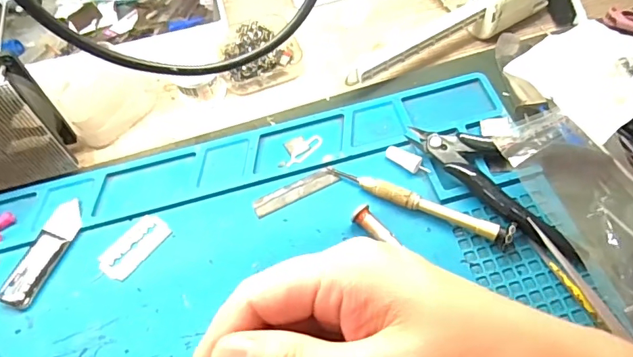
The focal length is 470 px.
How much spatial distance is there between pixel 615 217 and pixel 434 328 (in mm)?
184

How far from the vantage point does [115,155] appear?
1.088ft

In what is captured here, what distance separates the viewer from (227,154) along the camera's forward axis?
0.316 meters

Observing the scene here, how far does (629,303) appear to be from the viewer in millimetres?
246

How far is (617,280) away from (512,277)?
5.4cm

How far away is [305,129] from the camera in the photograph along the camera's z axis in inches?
12.74

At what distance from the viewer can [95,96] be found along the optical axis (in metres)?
0.342

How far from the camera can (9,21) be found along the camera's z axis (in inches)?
15.68

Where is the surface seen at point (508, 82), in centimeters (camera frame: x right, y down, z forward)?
(13.9, -6.9, 33.6)

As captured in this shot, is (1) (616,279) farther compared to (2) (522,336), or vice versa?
(1) (616,279)

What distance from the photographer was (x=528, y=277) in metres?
0.263

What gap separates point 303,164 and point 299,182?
0.014 meters

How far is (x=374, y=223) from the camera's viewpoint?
27.4 centimetres

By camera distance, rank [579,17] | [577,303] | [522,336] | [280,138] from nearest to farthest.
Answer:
[522,336]
[577,303]
[280,138]
[579,17]

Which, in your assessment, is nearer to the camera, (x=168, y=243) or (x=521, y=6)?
(x=168, y=243)

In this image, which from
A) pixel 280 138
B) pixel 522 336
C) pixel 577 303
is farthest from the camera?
pixel 280 138

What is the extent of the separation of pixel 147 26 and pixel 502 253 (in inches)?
12.45

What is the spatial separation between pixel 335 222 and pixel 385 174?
47 millimetres

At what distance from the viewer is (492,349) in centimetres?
14.8

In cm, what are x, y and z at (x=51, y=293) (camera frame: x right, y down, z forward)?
(-15.3, 6.6, 27.9)

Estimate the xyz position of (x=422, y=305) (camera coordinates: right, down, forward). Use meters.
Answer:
(0.034, 0.041, 0.153)

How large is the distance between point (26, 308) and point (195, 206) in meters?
0.108

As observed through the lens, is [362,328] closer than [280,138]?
Yes
